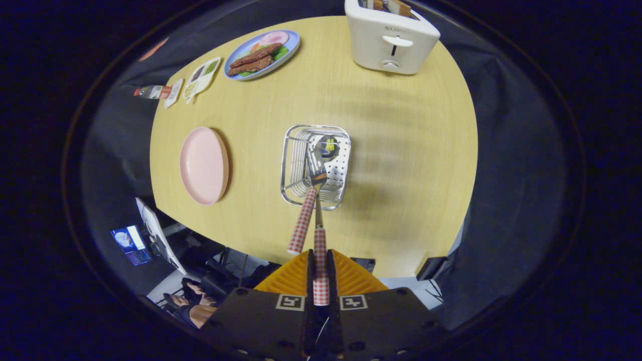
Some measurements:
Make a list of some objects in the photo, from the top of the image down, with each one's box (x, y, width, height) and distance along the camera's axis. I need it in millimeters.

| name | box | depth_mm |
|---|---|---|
| silver metal wire basket | [280, 124, 71, 87] | 271 |
| pink plate | [180, 127, 49, 79] | 318 |

